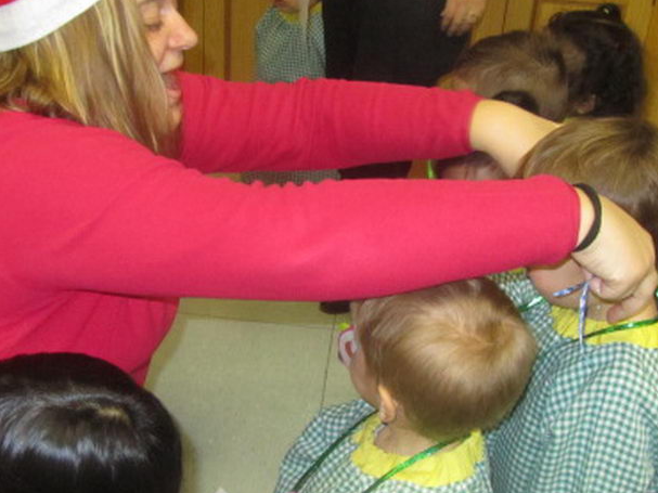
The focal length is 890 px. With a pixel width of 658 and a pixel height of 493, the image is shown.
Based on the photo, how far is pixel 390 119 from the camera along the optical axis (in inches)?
49.2

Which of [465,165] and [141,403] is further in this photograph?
[465,165]

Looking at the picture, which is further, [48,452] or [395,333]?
[395,333]

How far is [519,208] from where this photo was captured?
2.81 ft

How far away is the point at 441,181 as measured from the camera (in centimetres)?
87

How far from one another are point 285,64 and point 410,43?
2.75 feet

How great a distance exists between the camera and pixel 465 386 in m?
1.04

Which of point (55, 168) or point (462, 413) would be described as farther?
point (462, 413)

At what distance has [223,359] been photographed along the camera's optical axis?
8.77 feet

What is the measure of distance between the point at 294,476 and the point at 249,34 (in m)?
2.34

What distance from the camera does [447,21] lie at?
2.09 meters

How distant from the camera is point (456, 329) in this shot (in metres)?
1.06

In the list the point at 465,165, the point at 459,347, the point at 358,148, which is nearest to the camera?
the point at 459,347

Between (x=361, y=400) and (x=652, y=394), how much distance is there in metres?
0.40

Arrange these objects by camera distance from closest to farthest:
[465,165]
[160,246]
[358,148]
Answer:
[160,246]
[358,148]
[465,165]

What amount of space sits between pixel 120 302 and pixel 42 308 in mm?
118

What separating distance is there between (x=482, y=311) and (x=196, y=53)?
2.66 meters

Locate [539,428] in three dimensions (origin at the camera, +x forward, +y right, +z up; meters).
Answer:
(1.23, 0.29, -0.25)

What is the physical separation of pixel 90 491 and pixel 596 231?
0.57 meters

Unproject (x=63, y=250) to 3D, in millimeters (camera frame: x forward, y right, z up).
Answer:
(862, -260, -4)

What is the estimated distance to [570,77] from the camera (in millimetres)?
1830

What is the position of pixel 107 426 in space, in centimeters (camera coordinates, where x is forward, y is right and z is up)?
(91, -23, -19)

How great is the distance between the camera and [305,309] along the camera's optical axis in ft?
9.58
